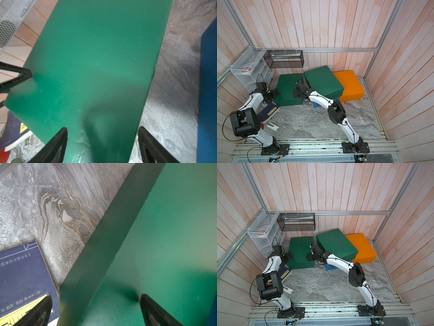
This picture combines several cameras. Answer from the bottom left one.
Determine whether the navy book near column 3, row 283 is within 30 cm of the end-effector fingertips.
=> yes
